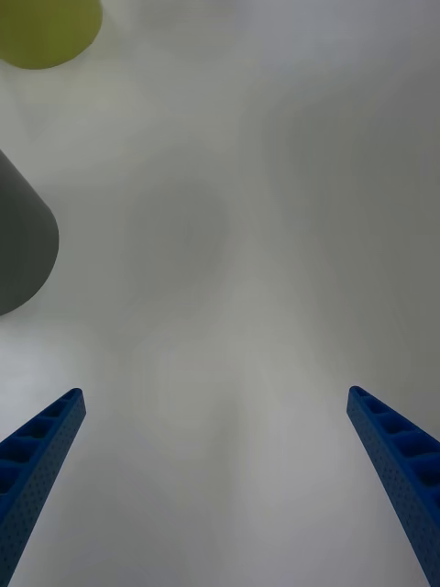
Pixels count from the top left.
(1) Where along the depth axis is the spot at (39, 333), counting from the camera?
Solution: about 15.0 inches
(2) Tell me the distance between the spot at (337, 256) and the spot at (318, 481).
Solution: about 8.3 inches
(3) How far away does the spot at (285, 474) sit from the point where this was shot?
Solution: about 12.5 inches
